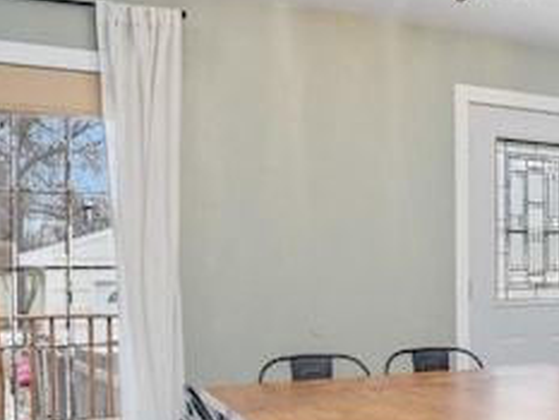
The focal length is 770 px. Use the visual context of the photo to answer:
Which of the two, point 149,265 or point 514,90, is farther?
point 514,90

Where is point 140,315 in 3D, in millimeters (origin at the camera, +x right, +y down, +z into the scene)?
(-581, 468, 3514)

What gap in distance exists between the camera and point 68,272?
12.1 ft

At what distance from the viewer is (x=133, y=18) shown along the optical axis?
12.1 feet

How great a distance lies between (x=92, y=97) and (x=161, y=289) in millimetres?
896

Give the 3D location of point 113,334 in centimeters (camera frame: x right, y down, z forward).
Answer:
(-73, 58, 372)

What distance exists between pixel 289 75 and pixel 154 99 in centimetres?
67

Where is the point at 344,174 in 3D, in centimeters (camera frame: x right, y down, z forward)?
(34, -18, 397)

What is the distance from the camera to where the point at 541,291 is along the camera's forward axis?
428 cm

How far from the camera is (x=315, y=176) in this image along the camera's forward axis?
3918 millimetres

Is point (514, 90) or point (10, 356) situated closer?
point (10, 356)

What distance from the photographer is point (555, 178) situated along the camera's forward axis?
4396 millimetres

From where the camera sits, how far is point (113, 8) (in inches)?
145

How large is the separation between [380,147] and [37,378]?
6.37 feet

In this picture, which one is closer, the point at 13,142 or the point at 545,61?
the point at 13,142

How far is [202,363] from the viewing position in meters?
3.68

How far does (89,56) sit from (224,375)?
1.52m

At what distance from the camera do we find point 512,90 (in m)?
4.31

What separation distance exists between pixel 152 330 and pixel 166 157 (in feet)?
2.49

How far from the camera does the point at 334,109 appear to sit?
3984 millimetres

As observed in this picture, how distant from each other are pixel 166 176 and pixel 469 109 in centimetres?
168
